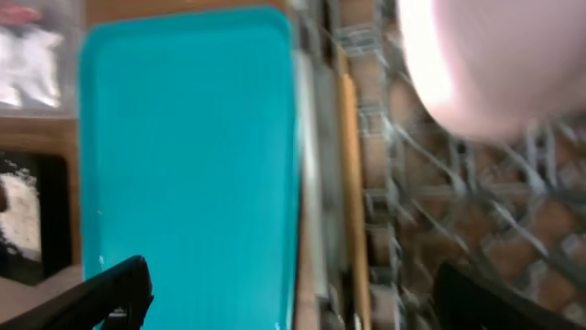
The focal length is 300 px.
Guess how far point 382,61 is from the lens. 26 centimetres
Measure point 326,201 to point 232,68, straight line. 19 centimetres
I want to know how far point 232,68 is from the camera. 32 centimetres
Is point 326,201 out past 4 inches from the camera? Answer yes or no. yes
